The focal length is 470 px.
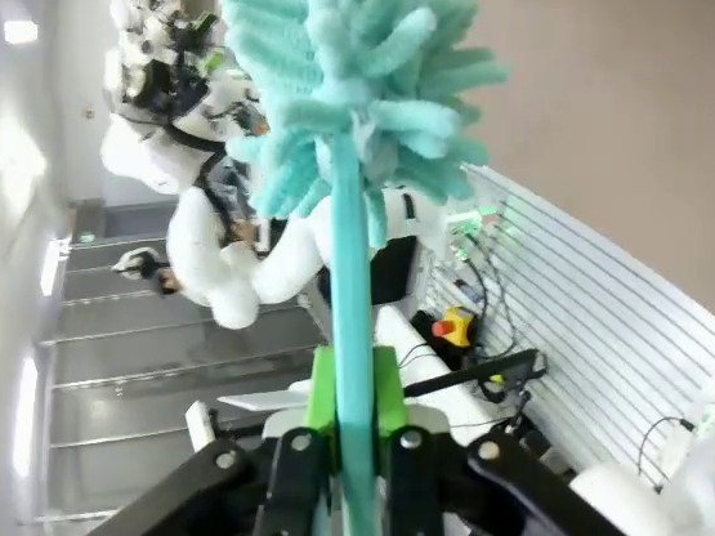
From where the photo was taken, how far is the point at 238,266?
1082 mm

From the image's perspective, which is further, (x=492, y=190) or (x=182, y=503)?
(x=492, y=190)

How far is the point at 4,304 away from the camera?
9.193 ft

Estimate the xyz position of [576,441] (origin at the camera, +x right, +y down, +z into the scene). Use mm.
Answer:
(456, 358, 848)

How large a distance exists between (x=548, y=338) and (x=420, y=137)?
90.4cm

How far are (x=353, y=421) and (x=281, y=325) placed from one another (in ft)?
14.222

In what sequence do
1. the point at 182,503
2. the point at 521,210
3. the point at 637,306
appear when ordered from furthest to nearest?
the point at 521,210 → the point at 637,306 → the point at 182,503

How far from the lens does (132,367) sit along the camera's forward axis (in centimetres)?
353.3

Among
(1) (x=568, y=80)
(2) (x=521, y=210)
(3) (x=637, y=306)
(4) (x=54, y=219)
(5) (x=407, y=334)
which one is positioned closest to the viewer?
(1) (x=568, y=80)

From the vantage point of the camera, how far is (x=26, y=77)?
361.9 cm

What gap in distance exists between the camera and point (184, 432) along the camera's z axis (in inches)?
121.59

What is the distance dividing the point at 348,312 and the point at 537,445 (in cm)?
99.2

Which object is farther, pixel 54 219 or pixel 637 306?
pixel 54 219

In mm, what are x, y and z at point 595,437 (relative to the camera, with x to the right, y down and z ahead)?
(476, 336, 802)

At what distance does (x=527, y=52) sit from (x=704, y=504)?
701 millimetres

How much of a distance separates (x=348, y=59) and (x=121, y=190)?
23.595ft

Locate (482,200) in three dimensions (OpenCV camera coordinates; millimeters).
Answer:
(289, -156, 1042)

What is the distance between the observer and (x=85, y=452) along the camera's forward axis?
271.0 cm

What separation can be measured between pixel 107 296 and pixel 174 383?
4.885 ft

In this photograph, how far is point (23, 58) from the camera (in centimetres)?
348.1

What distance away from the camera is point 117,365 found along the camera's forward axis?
352.3 centimetres

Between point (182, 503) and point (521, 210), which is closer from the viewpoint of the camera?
point (182, 503)

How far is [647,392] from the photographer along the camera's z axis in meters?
0.694
